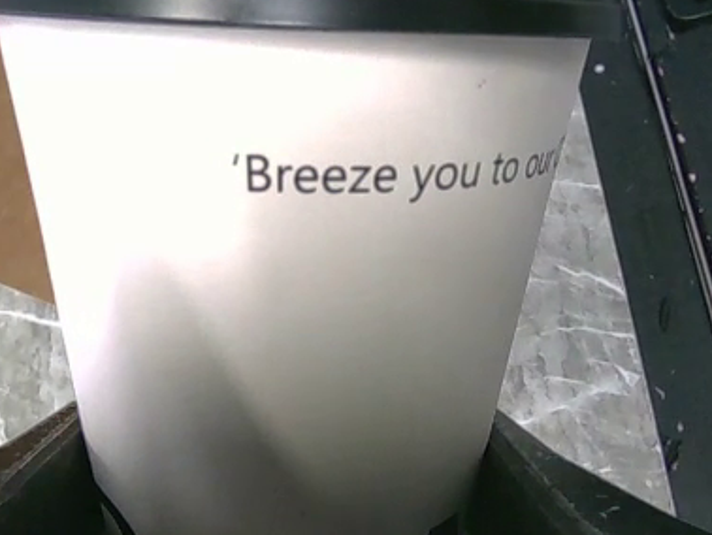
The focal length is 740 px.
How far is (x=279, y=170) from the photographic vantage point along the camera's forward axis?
7.5cm

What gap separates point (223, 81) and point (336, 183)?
1.5 centimetres

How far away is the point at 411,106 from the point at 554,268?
0.293 metres

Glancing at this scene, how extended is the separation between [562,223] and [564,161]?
3.3 centimetres

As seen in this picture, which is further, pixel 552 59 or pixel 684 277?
pixel 684 277

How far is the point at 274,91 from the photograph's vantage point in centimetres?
7.1

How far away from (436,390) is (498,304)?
1.4cm

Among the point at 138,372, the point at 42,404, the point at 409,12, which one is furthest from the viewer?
the point at 42,404

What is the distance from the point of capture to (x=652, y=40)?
14.82 inches

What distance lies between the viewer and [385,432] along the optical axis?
93 mm

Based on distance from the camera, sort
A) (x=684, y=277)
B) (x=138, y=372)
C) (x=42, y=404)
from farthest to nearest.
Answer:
1. (x=42, y=404)
2. (x=684, y=277)
3. (x=138, y=372)

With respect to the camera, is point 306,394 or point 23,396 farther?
point 23,396

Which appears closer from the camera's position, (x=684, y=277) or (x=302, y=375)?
(x=302, y=375)

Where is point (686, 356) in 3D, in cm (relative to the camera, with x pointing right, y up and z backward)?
(14.4, -3.9, -32.4)

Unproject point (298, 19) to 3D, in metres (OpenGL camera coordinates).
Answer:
(-0.005, 0.022, -0.066)

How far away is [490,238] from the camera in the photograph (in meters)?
0.087

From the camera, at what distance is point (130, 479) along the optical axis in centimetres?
10.0

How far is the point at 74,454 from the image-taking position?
10.8 centimetres

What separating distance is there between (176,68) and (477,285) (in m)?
0.043

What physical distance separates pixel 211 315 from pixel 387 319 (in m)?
0.020

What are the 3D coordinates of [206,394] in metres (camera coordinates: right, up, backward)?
(-0.018, -0.015, -0.088)

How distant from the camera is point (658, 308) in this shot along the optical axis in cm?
33.5

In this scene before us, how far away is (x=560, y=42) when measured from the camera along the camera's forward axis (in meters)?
0.080
